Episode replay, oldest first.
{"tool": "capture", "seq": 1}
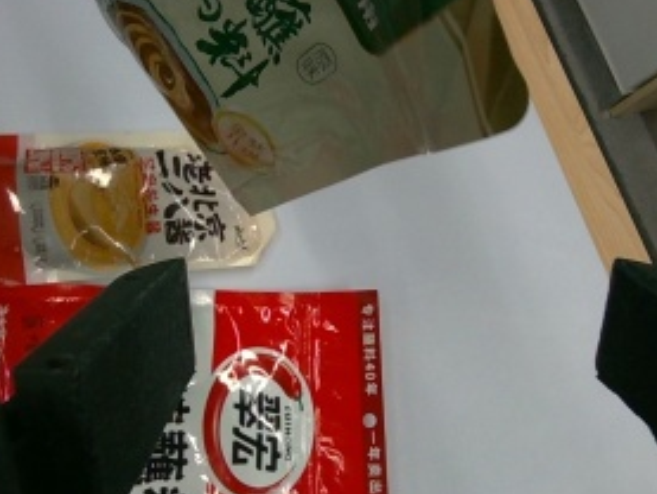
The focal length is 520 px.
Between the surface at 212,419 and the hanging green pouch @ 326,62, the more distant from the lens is the surface at 212,419.
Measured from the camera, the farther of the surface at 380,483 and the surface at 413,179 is the surface at 413,179.
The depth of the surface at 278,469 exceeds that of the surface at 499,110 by 0.183 m.
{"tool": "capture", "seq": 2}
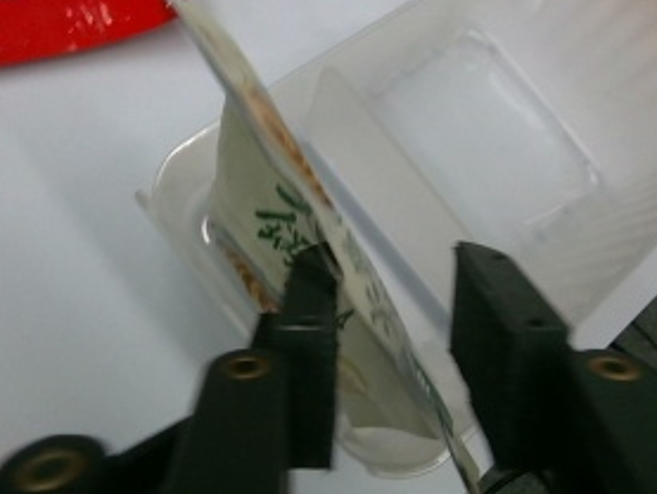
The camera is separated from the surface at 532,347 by 0.073 m.
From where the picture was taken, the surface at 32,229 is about 0.235 m away.
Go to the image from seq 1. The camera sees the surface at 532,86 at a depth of 0.496 m.
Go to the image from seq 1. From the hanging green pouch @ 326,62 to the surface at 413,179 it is 0.254 m.
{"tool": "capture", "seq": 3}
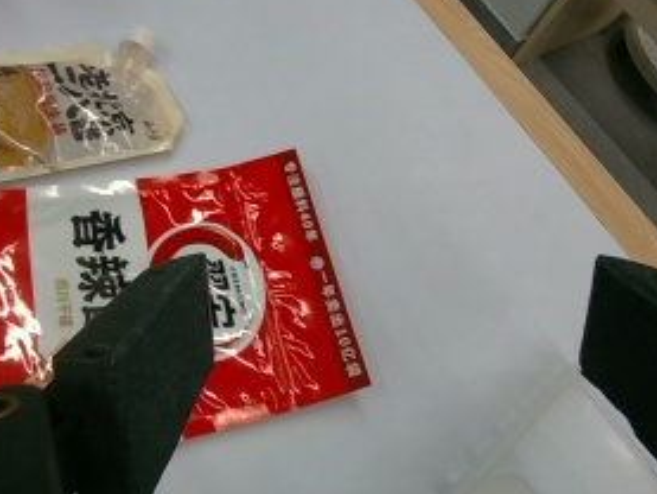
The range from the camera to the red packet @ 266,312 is 0.296 m.
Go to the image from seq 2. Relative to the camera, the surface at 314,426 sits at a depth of 0.079 m.
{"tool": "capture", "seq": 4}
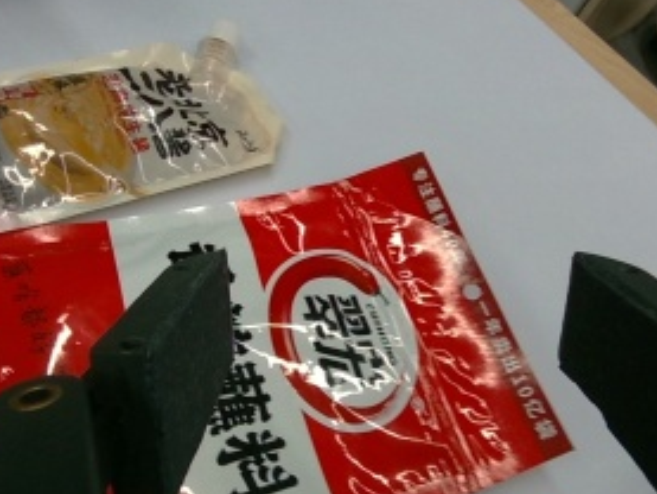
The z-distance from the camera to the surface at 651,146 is 0.367 m.
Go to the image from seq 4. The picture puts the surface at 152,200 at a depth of 0.242 m.
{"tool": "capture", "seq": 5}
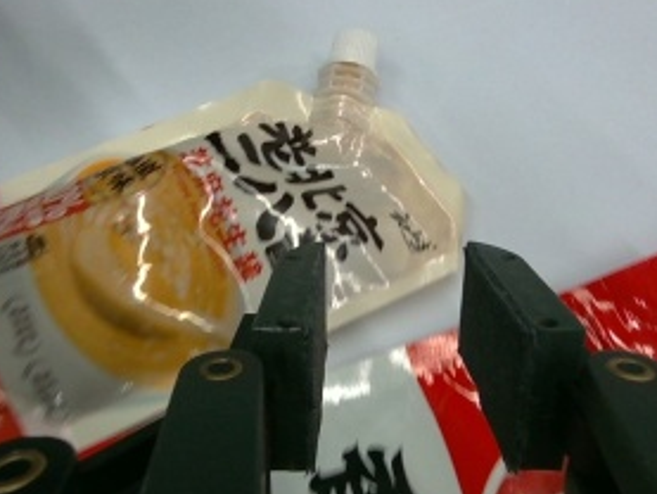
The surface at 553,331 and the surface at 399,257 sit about 0.088 m from each other.
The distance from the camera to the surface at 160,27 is 0.210 m.
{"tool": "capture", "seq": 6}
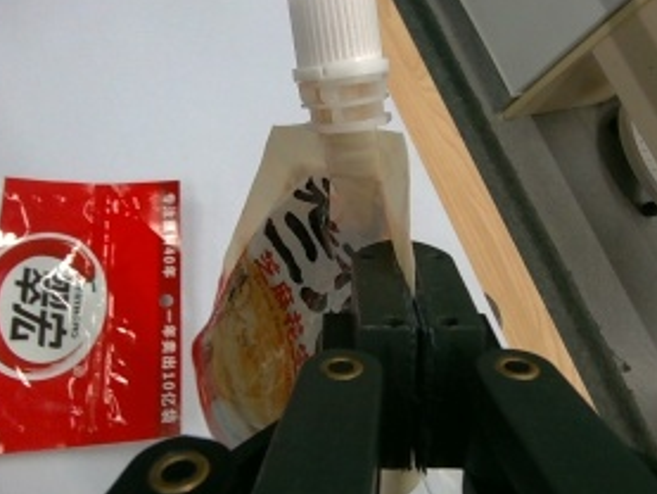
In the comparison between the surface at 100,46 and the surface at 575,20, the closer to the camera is the surface at 100,46.
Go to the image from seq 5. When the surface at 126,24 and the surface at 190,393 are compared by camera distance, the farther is the surface at 126,24.
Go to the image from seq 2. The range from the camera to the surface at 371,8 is 0.295 m.
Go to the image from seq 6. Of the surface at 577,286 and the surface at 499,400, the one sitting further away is the surface at 577,286.
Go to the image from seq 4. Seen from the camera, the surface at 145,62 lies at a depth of 0.275 m.
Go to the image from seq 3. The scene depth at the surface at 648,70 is 1.602 m.
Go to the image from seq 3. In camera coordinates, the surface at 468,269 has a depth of 0.365 m.
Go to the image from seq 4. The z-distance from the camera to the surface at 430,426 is 0.211 m.
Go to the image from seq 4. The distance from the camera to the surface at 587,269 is 0.091 m.
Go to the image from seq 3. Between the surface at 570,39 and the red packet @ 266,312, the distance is 1.747 m.
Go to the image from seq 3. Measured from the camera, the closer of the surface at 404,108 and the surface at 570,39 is the surface at 404,108.
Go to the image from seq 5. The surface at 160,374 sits 0.137 m from the camera.
